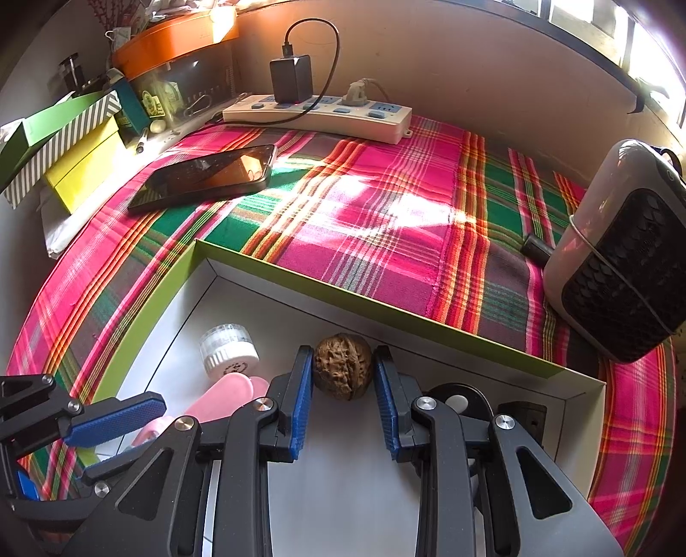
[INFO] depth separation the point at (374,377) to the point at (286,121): 0.160 meters
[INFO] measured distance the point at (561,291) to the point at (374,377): 0.126 meters
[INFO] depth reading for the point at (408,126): 0.263 meters
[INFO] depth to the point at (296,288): 0.125 meters
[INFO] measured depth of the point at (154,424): 0.088 meters
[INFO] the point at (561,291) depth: 0.120 meters
